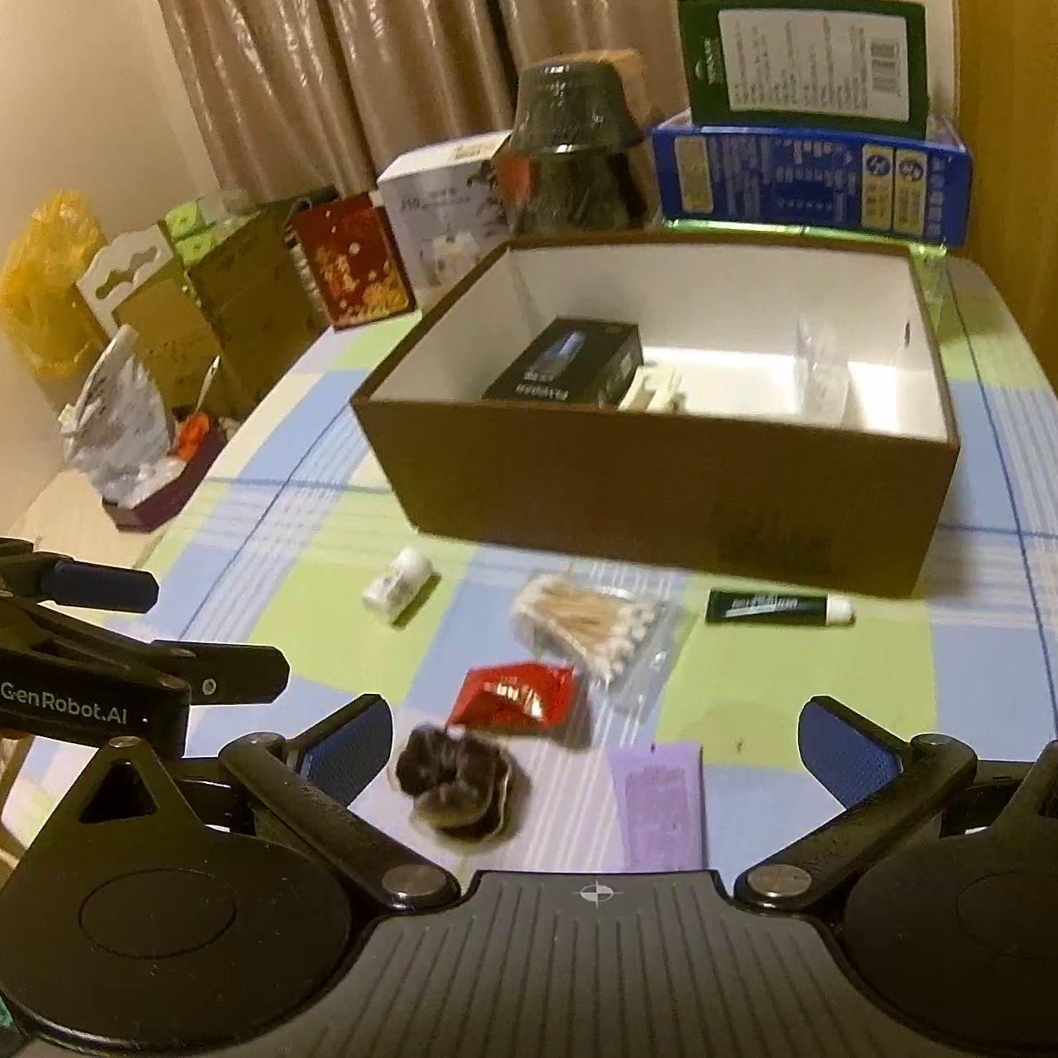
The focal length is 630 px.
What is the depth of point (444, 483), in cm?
38.6
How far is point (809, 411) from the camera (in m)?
0.424
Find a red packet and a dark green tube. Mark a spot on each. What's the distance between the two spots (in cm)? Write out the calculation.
Red packet: at (513, 696), depth ≈ 30.6 cm
Dark green tube: at (777, 607), depth ≈ 33.9 cm
Gap across the image ≈ 14.9 cm
Depth gap = 33.9 − 30.6 = 3.3 cm
Straight-line distance = √(gap across the image² + depth gap²) = √(14.9² + 3.3²) = 15.3 cm
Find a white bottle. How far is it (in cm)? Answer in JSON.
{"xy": [398, 585], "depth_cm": 38.0}
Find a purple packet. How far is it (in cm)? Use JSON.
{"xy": [656, 799], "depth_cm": 27.9}
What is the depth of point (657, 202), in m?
0.561
